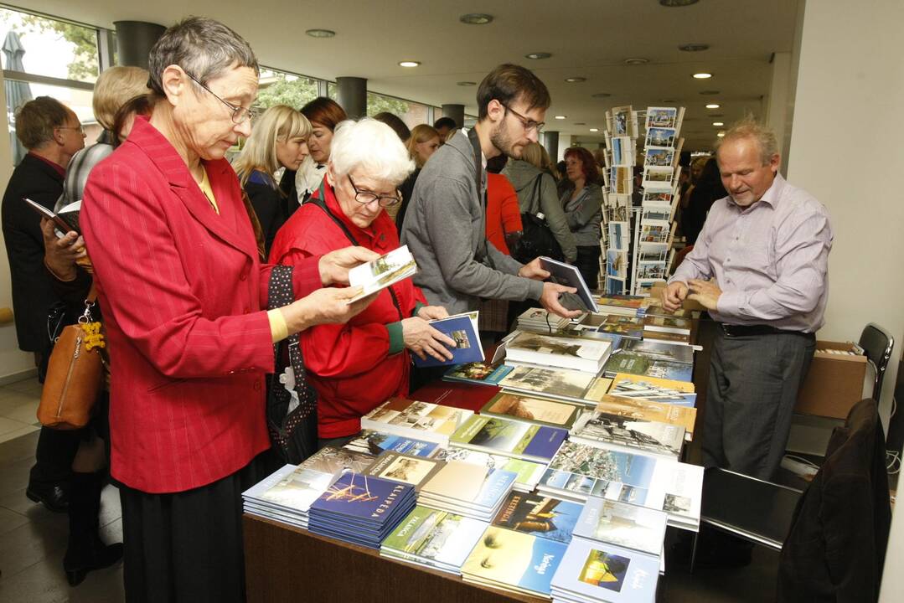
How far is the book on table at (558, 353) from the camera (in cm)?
210.5
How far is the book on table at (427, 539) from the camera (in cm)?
114.3
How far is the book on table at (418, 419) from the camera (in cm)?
159.3
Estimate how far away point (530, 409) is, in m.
1.677
